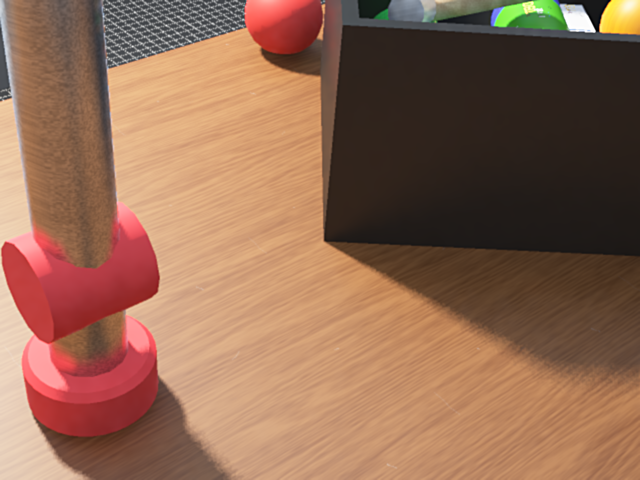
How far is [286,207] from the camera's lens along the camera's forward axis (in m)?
0.738

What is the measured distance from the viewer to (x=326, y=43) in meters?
0.808

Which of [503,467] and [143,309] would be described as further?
[143,309]

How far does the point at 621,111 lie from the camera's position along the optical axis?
2.112ft

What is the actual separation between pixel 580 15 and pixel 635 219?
0.723 ft

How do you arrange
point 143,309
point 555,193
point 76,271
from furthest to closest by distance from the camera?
1. point 555,193
2. point 143,309
3. point 76,271

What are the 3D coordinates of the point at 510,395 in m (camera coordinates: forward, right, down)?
(0.601, 0.117, 0.095)

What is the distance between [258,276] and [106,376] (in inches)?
6.25

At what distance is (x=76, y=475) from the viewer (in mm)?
532

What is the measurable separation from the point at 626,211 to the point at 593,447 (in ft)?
0.640

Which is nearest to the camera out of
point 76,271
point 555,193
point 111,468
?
point 76,271

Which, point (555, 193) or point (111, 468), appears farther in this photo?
point (555, 193)

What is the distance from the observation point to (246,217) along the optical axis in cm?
72.5

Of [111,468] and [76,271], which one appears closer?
[76,271]

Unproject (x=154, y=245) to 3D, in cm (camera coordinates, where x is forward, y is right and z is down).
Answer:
(69.2, -11.7, 0.4)

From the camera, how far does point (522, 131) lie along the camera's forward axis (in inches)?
25.68

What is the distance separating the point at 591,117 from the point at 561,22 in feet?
0.393

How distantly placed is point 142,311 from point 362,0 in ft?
1.221

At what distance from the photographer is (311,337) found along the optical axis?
62.9 centimetres

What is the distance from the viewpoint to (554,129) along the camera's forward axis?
0.652 metres

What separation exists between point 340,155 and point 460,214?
0.099 metres

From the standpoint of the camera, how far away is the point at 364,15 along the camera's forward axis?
869mm

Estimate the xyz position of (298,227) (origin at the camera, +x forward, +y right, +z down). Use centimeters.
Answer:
(72.0, -1.6, -0.9)
